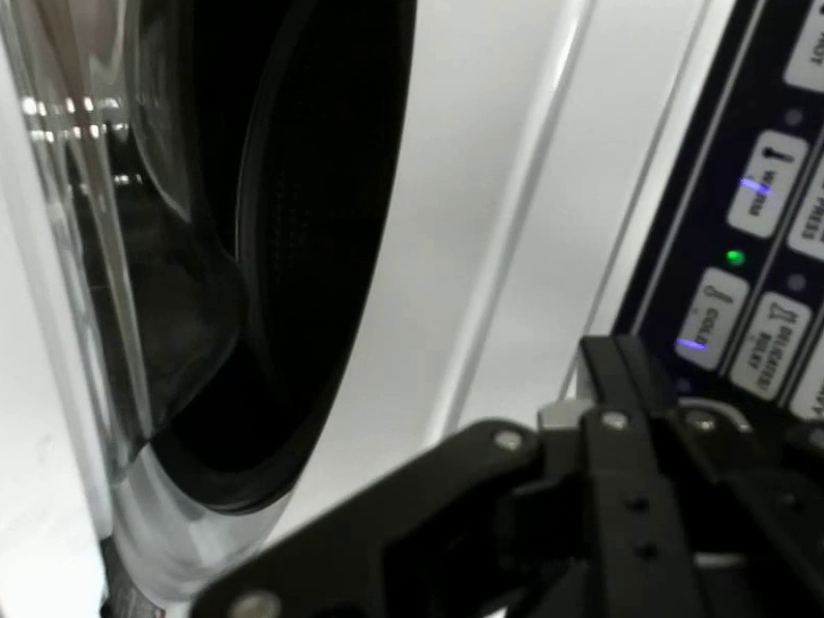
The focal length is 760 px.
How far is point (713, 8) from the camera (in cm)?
18.6
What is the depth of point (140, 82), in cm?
39.7
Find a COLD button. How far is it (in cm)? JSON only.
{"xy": [712, 318], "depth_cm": 18.5}
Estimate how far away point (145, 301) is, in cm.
44.7
